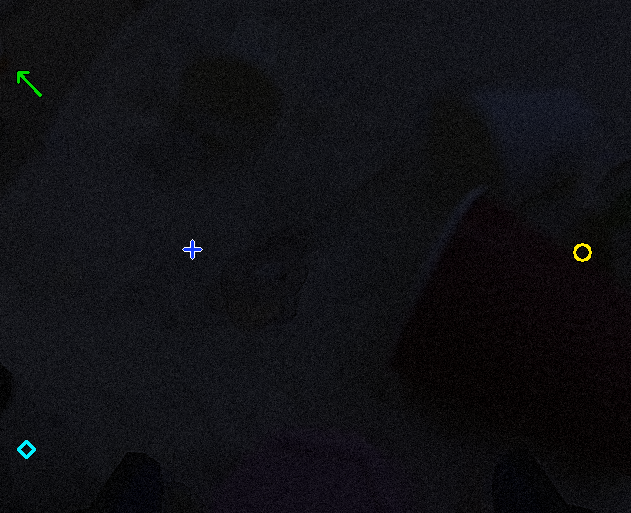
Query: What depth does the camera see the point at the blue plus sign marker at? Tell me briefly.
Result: Maybe 29.7 centimeters.
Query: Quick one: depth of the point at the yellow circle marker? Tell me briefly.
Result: 25.4 centimeters.
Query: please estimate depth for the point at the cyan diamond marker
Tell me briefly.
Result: Roughly 20.2 centimeters from the viewpoint.
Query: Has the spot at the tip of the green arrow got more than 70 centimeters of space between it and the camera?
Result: yes
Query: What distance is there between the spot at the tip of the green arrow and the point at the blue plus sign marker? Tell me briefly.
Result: Roughly 181.3 centimeters in a straight line.
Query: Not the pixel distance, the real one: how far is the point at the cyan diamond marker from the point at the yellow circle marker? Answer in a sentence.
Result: I get 29.8 centimeters.
